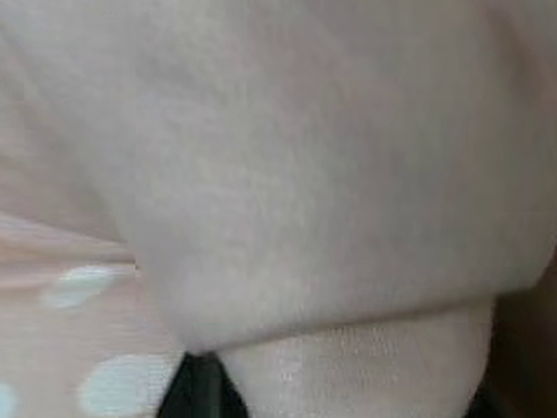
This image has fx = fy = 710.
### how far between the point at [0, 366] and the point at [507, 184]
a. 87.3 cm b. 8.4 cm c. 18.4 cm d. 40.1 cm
b

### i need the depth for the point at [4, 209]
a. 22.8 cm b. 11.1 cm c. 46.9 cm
b

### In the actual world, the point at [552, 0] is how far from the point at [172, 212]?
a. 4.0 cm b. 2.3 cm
a

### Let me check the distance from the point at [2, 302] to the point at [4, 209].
1.7 cm

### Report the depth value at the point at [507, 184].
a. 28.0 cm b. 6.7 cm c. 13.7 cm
b

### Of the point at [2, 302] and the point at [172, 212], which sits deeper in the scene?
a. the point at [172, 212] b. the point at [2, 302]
b

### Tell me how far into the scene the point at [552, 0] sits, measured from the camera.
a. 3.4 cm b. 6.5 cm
b

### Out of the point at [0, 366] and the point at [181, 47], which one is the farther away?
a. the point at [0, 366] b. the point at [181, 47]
a

